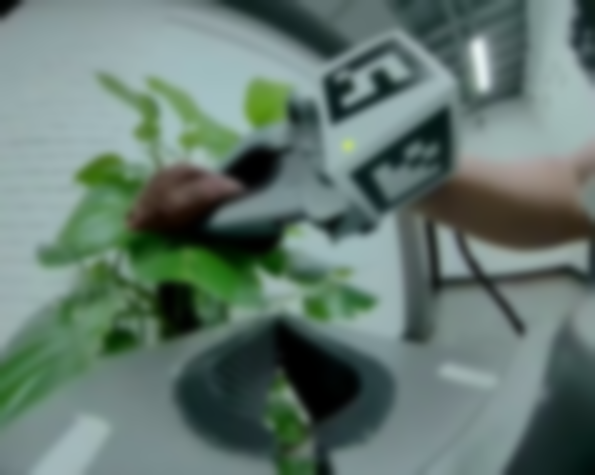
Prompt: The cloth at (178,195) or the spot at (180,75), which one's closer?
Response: The cloth at (178,195)

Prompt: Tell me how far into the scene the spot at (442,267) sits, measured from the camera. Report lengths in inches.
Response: 126.6 in

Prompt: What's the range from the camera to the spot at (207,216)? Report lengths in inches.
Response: 5.5 in

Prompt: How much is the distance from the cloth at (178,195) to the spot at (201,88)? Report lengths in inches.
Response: 39.0 in

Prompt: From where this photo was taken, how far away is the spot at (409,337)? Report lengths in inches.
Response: 63.8 in

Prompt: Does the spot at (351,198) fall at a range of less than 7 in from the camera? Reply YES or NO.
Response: YES

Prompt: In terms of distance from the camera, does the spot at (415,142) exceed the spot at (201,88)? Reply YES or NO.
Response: NO

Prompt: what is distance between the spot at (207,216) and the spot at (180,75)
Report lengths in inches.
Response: 41.3 in

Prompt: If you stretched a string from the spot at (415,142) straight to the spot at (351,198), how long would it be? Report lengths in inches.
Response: 1.8 in

